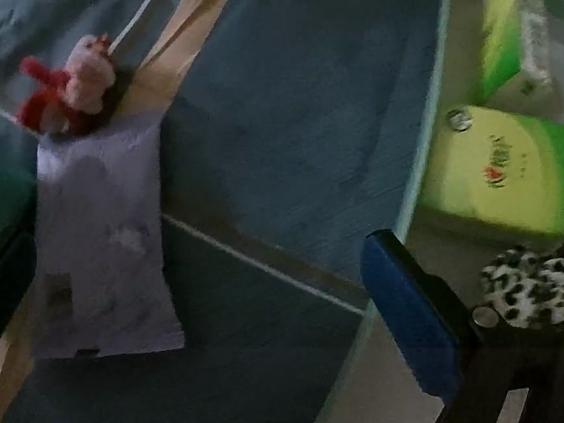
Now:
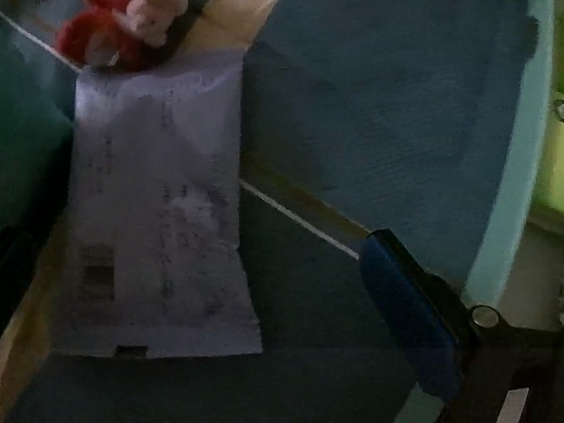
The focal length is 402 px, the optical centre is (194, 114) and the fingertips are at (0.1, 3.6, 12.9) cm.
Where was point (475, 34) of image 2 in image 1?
[381, 60]
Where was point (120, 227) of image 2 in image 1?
[74, 259]
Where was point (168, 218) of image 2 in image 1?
[109, 250]
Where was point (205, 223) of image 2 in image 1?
[136, 251]
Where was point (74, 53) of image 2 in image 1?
[33, 124]
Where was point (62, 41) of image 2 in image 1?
[23, 115]
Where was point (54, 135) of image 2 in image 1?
[22, 192]
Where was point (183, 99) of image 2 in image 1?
[114, 156]
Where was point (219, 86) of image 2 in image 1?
[140, 143]
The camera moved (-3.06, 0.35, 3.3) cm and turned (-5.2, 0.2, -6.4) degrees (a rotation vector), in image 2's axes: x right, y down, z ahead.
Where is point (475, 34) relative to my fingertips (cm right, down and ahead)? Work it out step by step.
Same point in image 1: (381, 60)
Lens distortion: too large to triangulate
Depth by eye ≈ 13.9 cm
Right of the camera ≈ 12.1 cm
Down from the camera ≈ -3.4 cm
Offset = (right, down, depth) − fingertips = (12.1, -3.4, 13.9) − (0.1, 3.6, 12.9) = (12.0, -7.0, 1.0) cm
Would closing now pinch that exact spot? no
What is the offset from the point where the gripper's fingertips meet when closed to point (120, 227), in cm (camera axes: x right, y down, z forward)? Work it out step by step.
Same point in image 1: (74, 259)
Lens distortion: too large to triangulate
Depth by eye ≈ 11.8 cm
Right of the camera ≈ -2.3 cm
Down from the camera ≈ 3.4 cm
Offset = (right, down, depth) − fingertips = (-2.3, 3.4, 11.8) − (0.1, 3.6, 12.9) = (-2.4, -0.2, -1.1) cm
Would closing now pinch that exact spot? maybe
